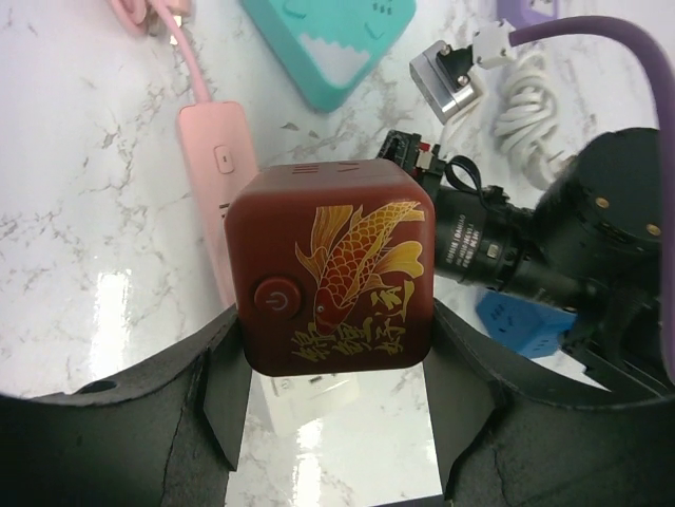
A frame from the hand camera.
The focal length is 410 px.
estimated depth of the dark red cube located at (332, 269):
10.5cm.
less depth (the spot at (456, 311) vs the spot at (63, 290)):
The spot at (63, 290).
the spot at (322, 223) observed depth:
10.2cm.
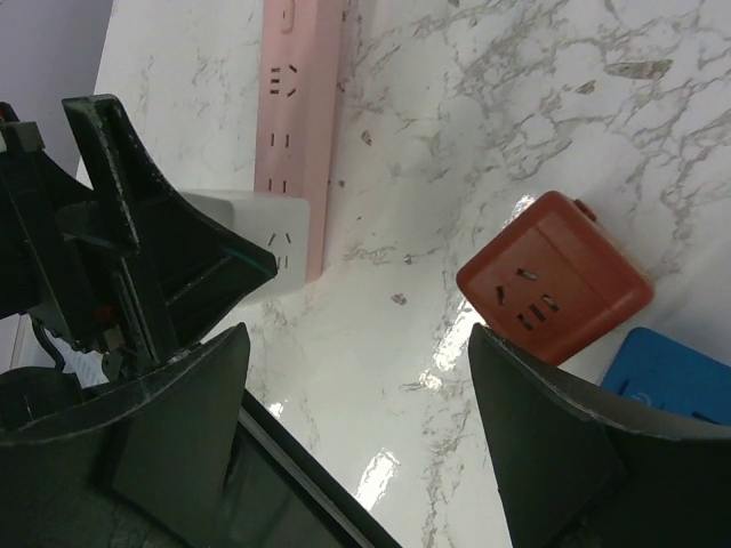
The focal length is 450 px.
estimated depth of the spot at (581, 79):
21.5cm.
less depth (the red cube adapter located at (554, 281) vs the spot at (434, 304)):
The red cube adapter located at (554, 281).
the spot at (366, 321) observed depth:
29.1cm.
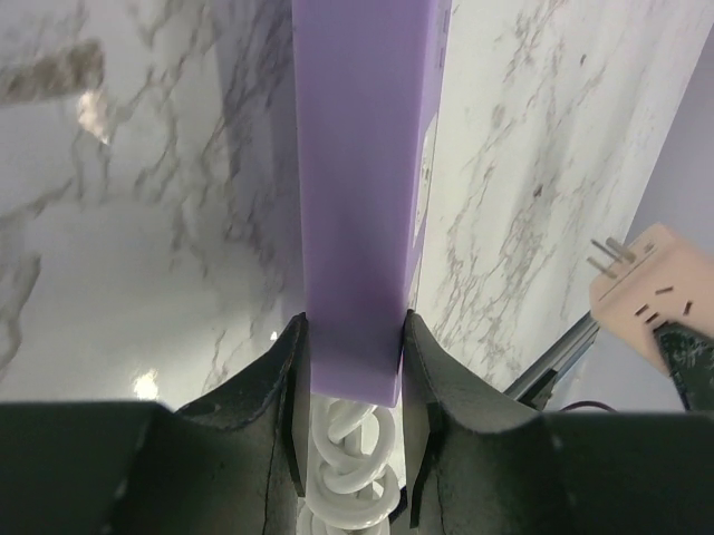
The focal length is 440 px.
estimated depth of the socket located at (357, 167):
10.7cm.
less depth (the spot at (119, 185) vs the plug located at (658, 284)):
The spot at (119, 185).
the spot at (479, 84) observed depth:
20.0cm.
